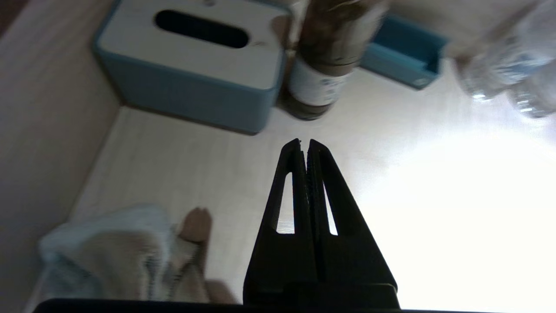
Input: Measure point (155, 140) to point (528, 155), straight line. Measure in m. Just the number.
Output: 0.497
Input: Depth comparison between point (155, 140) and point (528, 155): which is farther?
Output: point (528, 155)
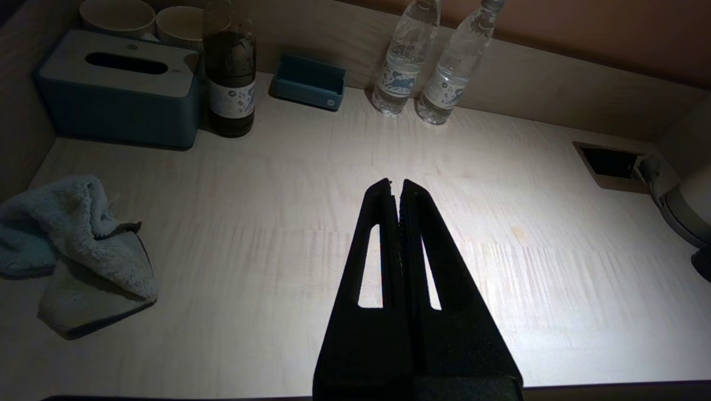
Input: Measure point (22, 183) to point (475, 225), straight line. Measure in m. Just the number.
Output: 0.577
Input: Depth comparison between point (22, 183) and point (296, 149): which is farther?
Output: point (296, 149)
